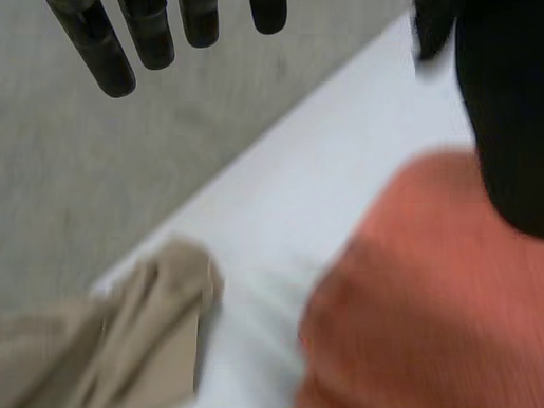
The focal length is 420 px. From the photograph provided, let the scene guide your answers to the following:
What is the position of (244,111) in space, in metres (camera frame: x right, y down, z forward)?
(-0.047, -0.158, 0.704)

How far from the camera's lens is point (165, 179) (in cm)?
66.4

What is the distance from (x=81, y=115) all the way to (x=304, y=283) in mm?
448

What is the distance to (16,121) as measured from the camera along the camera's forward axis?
0.560 meters

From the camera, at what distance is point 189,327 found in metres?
0.314

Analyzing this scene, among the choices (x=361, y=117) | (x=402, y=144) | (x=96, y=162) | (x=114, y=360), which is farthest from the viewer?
(x=96, y=162)

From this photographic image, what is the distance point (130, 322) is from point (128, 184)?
0.353 meters

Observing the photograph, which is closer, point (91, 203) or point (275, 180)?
point (275, 180)

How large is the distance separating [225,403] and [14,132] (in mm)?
486

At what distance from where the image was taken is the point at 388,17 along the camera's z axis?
0.800 m

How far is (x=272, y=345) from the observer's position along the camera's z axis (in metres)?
0.288

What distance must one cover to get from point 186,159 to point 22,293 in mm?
305

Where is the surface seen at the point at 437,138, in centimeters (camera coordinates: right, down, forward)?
(14.7, -5.7, 36.1)

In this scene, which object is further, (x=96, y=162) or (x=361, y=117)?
(x=96, y=162)

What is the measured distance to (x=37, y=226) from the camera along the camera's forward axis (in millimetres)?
595

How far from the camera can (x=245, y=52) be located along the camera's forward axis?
685mm

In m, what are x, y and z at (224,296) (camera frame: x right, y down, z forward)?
(-0.042, 0.081, 0.367)

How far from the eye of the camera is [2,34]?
0.536 m

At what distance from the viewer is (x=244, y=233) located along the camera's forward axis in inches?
17.36

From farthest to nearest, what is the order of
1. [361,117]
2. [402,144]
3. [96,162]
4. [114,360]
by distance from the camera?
[96,162] > [361,117] > [402,144] > [114,360]

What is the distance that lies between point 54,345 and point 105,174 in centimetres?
37.6

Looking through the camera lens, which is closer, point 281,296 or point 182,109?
point 281,296

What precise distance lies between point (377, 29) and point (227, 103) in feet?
1.135
